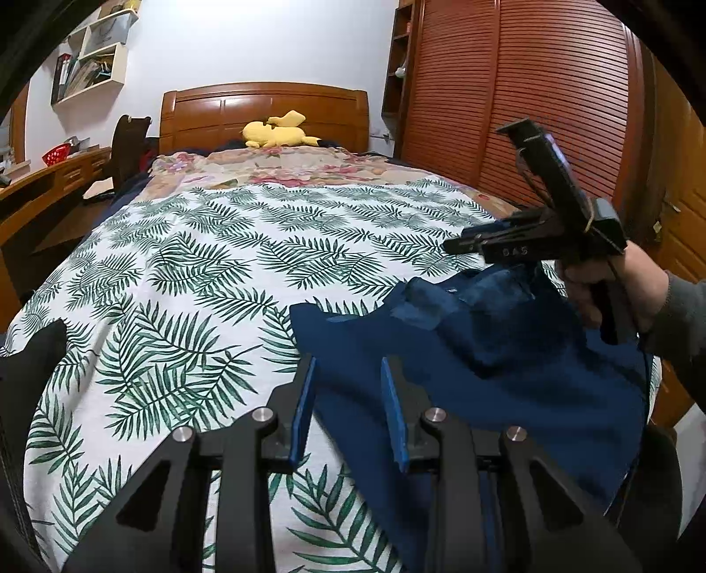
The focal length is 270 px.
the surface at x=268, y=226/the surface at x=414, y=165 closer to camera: the surface at x=268, y=226
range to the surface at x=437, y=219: 68cm
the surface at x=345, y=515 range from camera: 13cm
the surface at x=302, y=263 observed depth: 42cm
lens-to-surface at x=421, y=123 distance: 139cm
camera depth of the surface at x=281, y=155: 130cm
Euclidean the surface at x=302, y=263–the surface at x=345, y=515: 35cm
